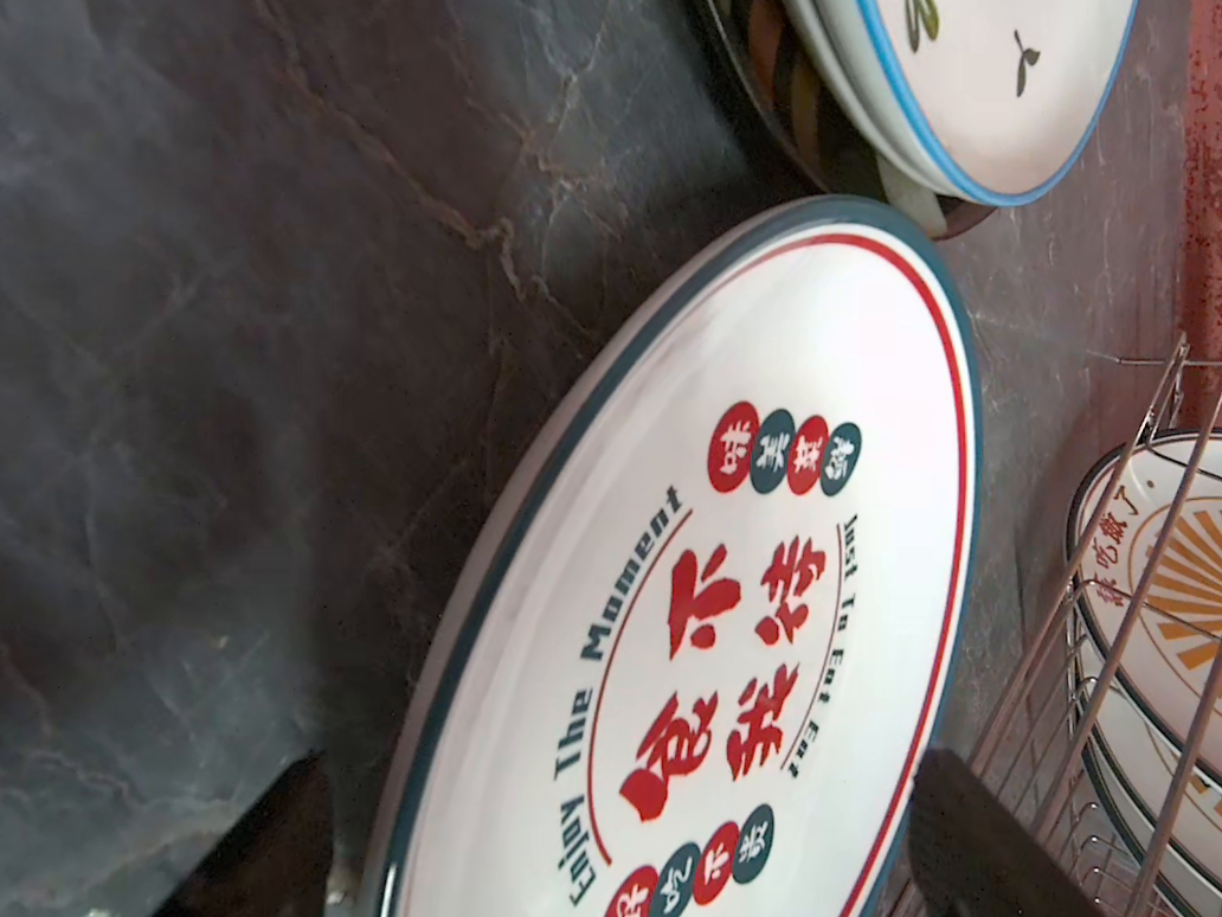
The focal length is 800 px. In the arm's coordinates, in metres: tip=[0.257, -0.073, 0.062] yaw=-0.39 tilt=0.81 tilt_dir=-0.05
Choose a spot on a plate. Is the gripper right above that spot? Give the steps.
Plate: pixel (674, 710)
Going straight down, the gripper lands at: (459, 683)
Offset right in the picture ≈ 0.058 m
Offset up in the picture ≈ -0.039 m
Picture right, in the arm's axes = (cos(yaw), sin(yaw)) = (cos(-0.39), sin(-0.39)) = (0.925, -0.380)
Picture up, in the arm's axes = (-sin(yaw), cos(yaw)) = (0.380, 0.925)
Move = offset right × picture right + offset up × picture up = 0.058 × (0.925, -0.380) + (-0.039) × (0.380, 0.925) = (0.039, -0.058) m
Goal = tip + move = (0.257, -0.073) + (0.039, -0.058) = (0.296, -0.131) m
Length of the move = √(0.039² + (-0.058)²) = 0.070 m
Lined up (within 0.02 m)? 0.070 ≥ 0.02, so no
